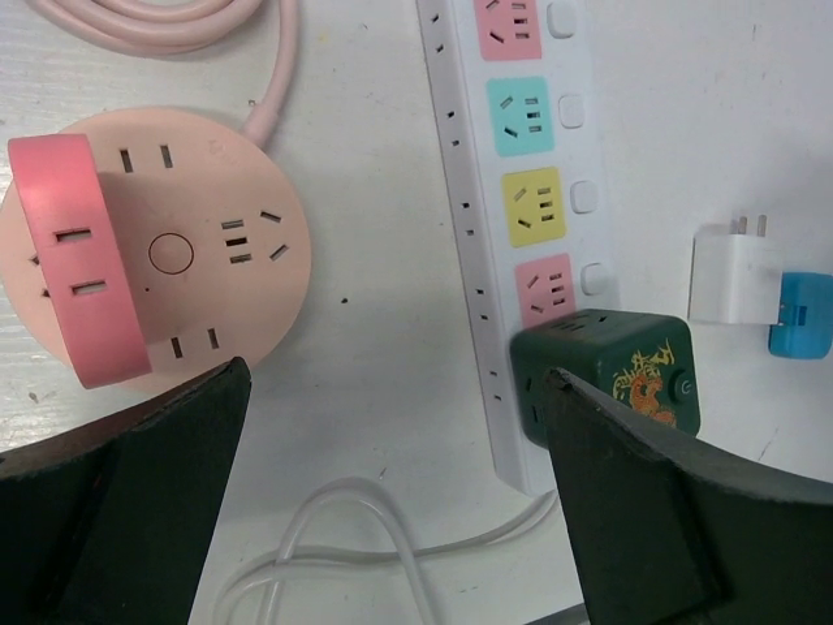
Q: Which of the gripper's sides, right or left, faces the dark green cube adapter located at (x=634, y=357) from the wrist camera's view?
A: Right.
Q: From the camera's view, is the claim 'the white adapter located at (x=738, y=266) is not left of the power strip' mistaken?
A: No.
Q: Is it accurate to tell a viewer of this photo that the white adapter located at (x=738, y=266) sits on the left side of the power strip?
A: No.
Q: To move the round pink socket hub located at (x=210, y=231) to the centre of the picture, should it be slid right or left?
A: Right.
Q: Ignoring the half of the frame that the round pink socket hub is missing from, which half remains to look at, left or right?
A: Left.
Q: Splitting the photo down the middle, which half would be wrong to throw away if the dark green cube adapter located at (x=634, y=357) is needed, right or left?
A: Right.
